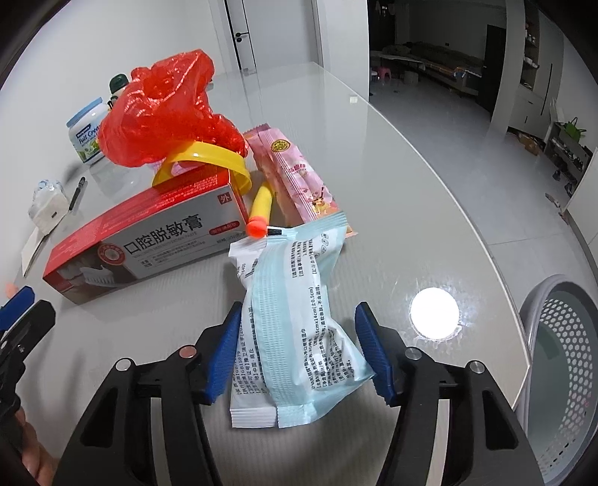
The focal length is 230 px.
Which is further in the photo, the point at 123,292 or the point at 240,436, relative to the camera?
the point at 123,292

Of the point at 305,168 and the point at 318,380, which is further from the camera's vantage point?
the point at 305,168

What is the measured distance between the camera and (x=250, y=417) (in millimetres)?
88

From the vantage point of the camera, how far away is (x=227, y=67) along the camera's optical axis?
151.6 centimetres

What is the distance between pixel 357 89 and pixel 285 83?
1840 millimetres

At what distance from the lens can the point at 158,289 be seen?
6.00 inches

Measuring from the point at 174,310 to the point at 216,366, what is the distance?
0.092m

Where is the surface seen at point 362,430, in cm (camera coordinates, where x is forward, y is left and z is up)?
(9.1, -3.3, -9.1)

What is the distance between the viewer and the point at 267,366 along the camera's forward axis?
0.088 m

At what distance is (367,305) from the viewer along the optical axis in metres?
0.108

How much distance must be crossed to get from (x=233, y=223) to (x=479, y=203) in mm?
1621

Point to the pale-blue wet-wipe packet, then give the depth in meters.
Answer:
(299, 322), 0.091 meters

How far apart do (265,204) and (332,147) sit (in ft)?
0.431

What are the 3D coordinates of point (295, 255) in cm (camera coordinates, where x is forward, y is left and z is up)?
(10.7, 0.2, 0.0)

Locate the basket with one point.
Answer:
(561, 374)

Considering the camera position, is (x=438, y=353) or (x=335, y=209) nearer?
(x=438, y=353)

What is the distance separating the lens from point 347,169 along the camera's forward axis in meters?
0.206

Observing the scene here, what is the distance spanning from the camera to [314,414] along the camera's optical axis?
0.086m

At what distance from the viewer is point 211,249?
157 mm
